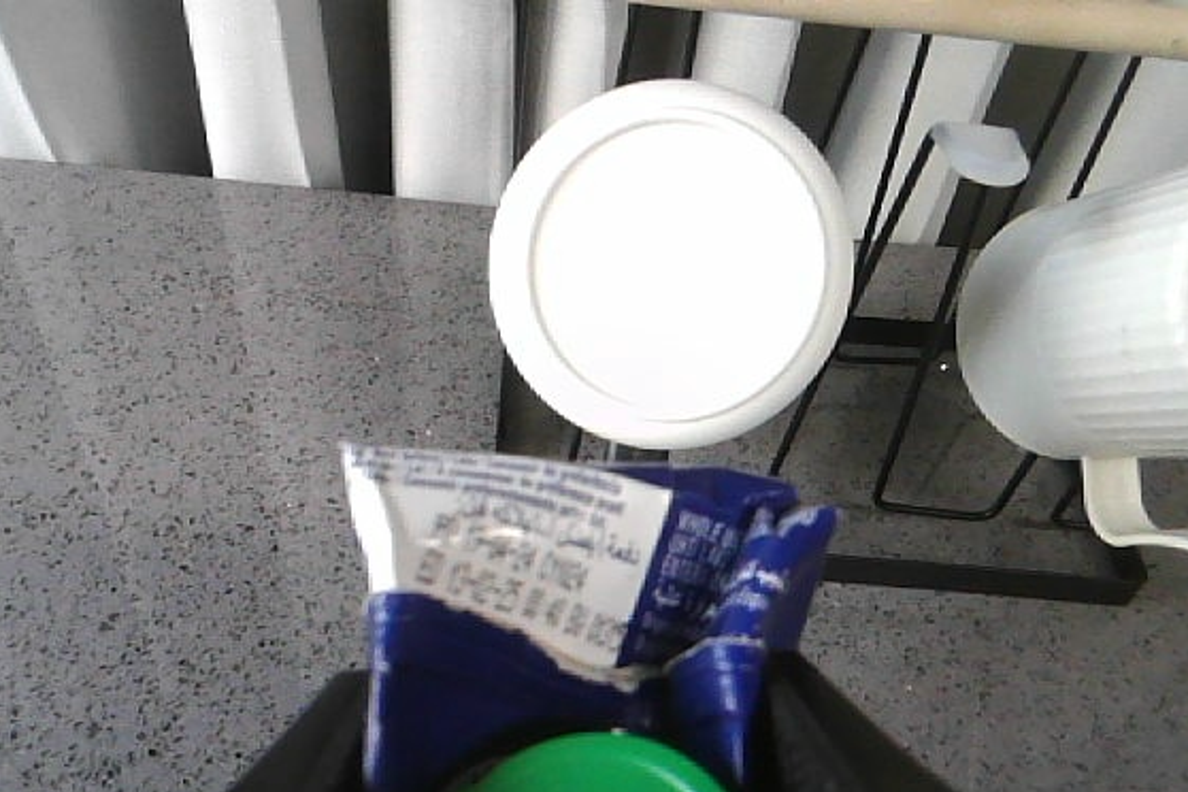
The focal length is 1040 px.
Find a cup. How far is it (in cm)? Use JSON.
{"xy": [1116, 314], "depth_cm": 26.3}
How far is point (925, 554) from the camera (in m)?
0.373
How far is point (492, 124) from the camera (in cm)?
46.3
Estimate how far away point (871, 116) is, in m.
0.460
